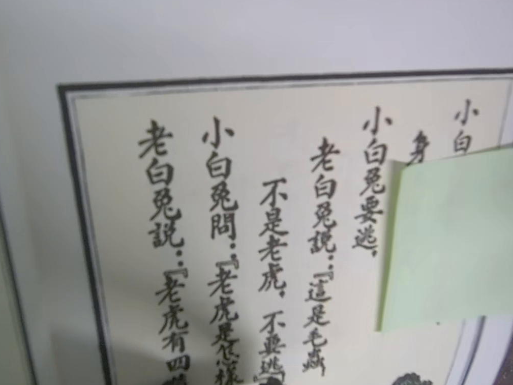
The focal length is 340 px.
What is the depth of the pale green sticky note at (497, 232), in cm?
12.4
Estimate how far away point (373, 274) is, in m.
0.12
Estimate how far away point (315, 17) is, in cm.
9.1
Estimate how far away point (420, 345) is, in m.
0.13
